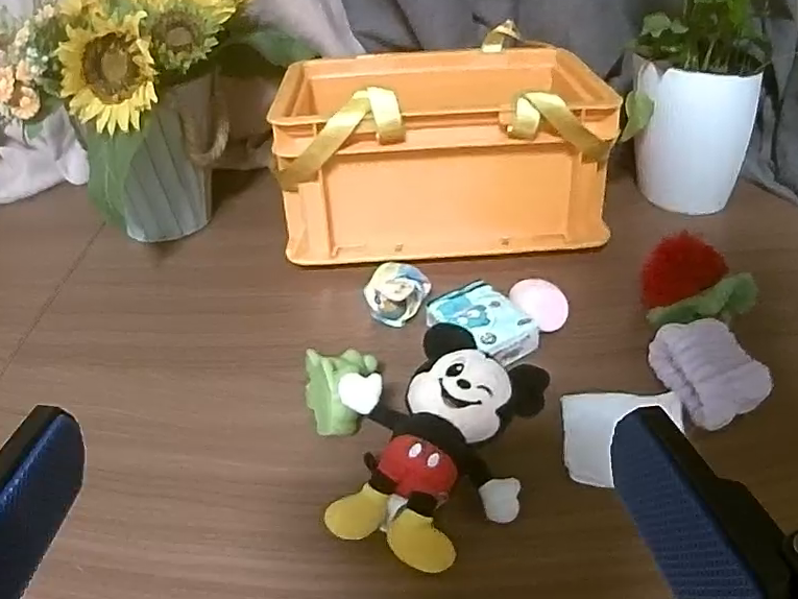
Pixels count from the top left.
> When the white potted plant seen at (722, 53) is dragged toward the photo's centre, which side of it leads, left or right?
left
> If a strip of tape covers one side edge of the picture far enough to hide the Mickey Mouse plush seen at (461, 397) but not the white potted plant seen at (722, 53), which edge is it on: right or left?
left
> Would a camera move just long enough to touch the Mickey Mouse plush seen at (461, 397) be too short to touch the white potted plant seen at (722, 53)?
yes
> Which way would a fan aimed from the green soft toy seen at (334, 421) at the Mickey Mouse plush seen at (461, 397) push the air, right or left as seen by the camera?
right
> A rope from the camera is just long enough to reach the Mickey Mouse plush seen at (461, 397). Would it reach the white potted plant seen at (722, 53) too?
no
